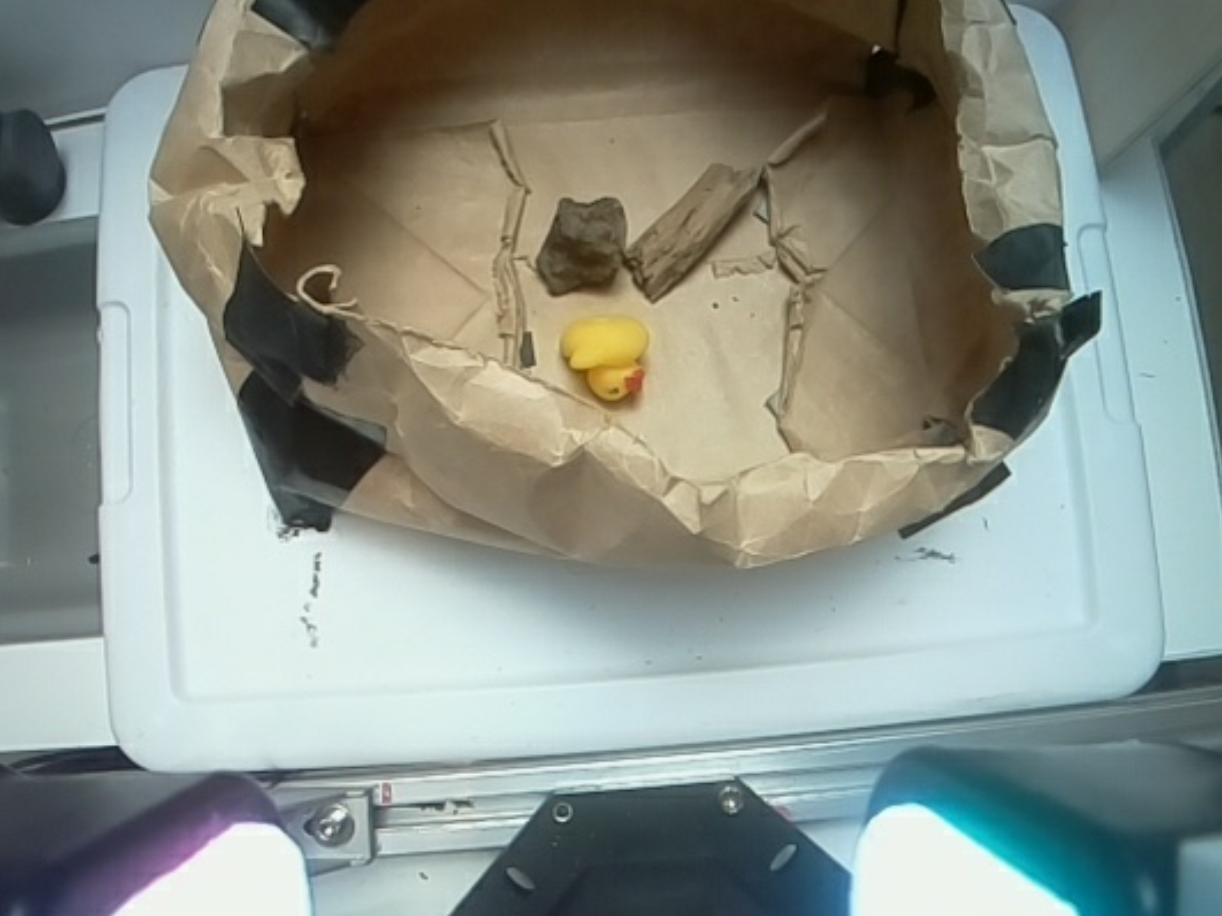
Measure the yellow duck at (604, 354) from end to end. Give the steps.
Actual size ≈ 3.0 cm
Opposite edges: (604, 318), (604, 399)
Size in the image = 399 - 318 = 81 px
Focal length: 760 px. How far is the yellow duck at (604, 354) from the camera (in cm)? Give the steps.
Depth = focal length × actual size / size in the image = 760 × 3.0 / 81 = 28.1 cm
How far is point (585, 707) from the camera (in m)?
0.289
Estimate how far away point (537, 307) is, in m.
0.304
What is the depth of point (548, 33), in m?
0.297
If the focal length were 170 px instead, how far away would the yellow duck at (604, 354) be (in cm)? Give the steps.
Depth = focal length × actual size / size in the image = 170 × 3.0 / 81 = 6.3 cm
